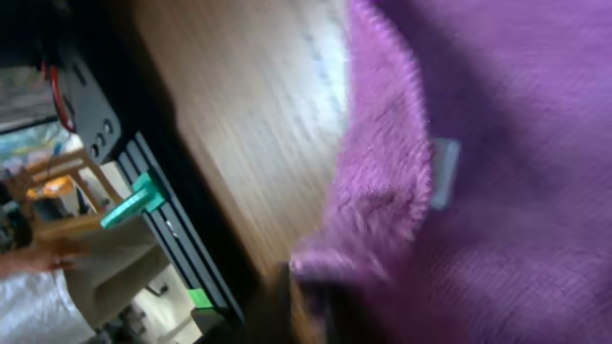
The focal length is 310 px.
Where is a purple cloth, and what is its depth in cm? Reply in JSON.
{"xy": [485, 271], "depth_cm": 10.4}
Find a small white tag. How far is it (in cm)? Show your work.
Pixel: (447, 147)
Opposite edges: (443, 209), (447, 138)
Size in pixels = √((447 - 443)² + (209 - 138)²) = 71 px
True size ≈ 2.4 cm
Depth = focal length · true size / size in pixels = 310 · 2.4 / 71 = 10.5 cm
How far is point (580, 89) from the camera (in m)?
0.079
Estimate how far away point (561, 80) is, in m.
0.080
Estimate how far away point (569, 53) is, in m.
0.077
